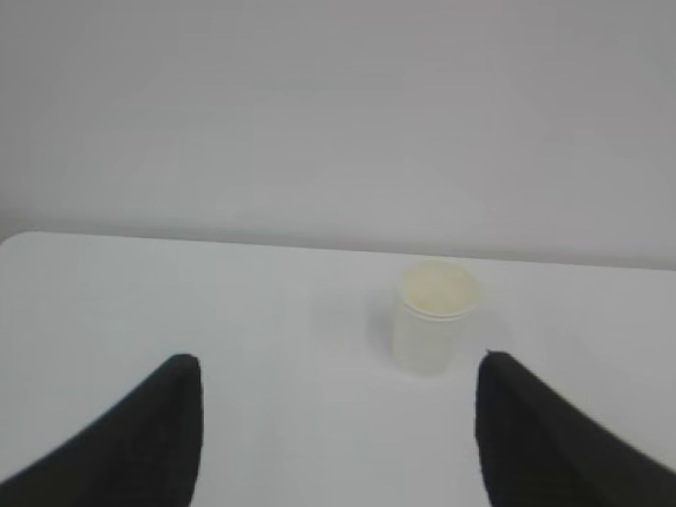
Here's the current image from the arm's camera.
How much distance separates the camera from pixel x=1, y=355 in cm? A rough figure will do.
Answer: 50 cm
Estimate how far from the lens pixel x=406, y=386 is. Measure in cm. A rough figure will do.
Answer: 51 cm
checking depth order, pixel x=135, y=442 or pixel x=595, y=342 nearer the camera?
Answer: pixel x=135, y=442
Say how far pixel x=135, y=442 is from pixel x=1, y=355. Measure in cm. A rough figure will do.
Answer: 49 cm
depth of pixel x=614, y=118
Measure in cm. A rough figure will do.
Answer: 56 cm
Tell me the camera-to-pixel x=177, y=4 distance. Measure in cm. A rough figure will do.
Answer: 49 cm
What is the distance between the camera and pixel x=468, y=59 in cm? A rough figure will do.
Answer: 52 cm
